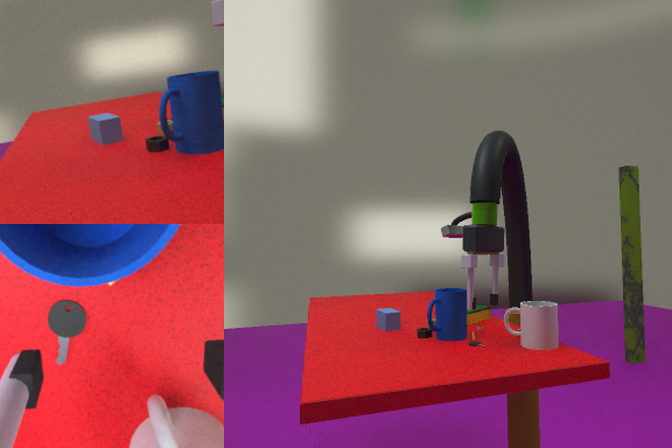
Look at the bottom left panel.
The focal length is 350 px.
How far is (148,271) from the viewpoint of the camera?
0.748ft

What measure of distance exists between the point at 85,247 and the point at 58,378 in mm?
96

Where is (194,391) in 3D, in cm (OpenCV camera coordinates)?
(5.9, 4.0, 25.9)

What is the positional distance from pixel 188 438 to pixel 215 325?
7.6 cm

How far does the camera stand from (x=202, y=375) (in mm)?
254

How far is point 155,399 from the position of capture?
8.33 inches

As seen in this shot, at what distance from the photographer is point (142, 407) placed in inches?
10.31

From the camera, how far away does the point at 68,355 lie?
9.70 inches

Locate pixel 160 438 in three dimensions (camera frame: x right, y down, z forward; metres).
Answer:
(0.026, 0.054, 0.191)

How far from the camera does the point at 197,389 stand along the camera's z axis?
10.16 inches

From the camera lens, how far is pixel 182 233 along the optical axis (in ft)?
0.723

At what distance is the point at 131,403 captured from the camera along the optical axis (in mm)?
261

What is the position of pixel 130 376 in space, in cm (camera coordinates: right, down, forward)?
(1.3, 2.9, 25.3)

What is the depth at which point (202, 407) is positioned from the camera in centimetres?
26.3
